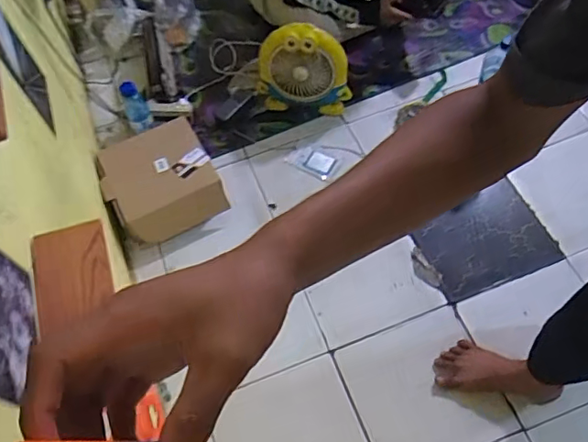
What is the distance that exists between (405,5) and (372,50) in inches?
8.16

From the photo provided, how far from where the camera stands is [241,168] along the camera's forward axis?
154.4 cm

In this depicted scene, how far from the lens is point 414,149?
1.295 ft

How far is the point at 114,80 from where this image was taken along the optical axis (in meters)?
1.851

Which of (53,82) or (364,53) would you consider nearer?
(53,82)

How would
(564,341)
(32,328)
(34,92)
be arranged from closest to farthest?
(32,328), (564,341), (34,92)

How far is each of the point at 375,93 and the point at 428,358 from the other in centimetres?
79.9

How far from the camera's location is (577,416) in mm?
1116

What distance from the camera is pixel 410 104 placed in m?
1.613

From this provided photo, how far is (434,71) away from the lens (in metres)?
1.682

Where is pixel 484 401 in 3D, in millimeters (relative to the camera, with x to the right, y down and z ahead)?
(399, 378, 1154)

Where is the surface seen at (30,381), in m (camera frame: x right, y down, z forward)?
(-0.114, 0.069, 0.239)

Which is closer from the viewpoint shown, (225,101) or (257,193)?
(257,193)

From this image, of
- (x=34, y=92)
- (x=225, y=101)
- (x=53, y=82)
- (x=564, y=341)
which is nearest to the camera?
(x=564, y=341)

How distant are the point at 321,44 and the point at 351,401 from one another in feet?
2.995

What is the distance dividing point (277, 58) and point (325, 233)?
121.7 centimetres

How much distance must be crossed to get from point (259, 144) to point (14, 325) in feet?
3.341

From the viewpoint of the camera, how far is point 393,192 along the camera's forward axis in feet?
1.214

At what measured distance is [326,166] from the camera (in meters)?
1.534

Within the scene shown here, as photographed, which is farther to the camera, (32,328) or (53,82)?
(53,82)

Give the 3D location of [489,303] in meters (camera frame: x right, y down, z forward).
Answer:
(0.456, 0.191, 1.280)

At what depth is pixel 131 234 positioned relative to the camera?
4.609 ft

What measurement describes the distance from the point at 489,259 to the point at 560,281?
0.584ft
